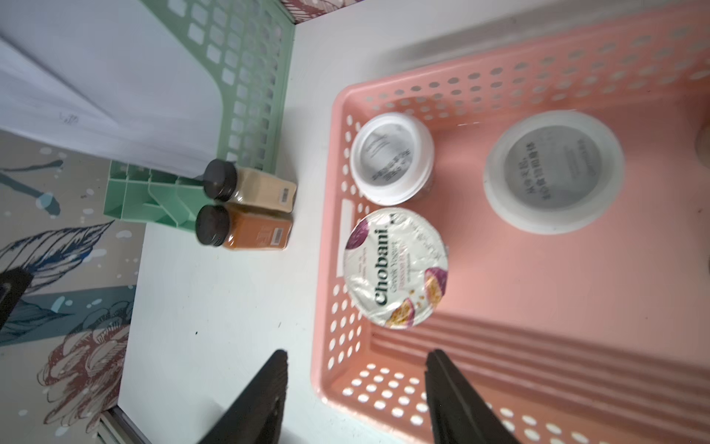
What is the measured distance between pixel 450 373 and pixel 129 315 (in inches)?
30.41

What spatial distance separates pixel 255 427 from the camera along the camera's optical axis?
7.0 cm

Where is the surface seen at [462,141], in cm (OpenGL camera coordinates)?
(10.6, 7.3, -24.7)

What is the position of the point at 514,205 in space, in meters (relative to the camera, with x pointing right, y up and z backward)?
(0.101, 0.009, -0.158)

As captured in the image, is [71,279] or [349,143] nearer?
[349,143]

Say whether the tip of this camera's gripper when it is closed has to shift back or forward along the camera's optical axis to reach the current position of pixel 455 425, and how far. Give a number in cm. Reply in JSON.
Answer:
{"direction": "back", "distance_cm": 3.1}

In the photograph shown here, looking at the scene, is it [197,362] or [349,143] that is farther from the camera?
[197,362]

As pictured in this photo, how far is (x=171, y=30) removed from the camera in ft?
0.788

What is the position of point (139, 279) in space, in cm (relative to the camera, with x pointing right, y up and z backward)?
(-46.7, -12.0, -53.8)

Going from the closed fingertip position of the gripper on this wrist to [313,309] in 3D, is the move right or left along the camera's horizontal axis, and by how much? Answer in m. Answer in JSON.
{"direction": "left", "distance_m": 0.054}

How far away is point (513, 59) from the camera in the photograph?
176mm

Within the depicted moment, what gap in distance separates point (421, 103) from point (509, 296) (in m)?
0.177

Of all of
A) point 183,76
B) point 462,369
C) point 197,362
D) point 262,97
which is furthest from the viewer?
point 197,362

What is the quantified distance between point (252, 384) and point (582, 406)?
0.807 feet

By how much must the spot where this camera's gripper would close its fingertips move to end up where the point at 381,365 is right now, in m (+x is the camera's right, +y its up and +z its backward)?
(0.026, -0.083, -0.150)

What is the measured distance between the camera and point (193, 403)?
1.355 ft

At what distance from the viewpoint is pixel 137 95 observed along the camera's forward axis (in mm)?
264

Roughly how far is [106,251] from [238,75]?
0.520 meters

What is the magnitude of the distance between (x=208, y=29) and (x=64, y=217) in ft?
1.641

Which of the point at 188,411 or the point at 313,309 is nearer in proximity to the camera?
the point at 313,309

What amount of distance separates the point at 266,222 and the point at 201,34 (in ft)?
0.643

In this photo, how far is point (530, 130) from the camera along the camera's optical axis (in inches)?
6.15

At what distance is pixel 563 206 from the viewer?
146 millimetres

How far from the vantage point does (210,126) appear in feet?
1.025

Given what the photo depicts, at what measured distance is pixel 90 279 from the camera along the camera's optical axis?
0.526 m

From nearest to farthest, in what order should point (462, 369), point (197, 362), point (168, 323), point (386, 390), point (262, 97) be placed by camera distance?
point (386, 390) < point (462, 369) < point (262, 97) < point (197, 362) < point (168, 323)

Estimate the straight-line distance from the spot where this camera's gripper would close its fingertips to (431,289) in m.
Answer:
0.114
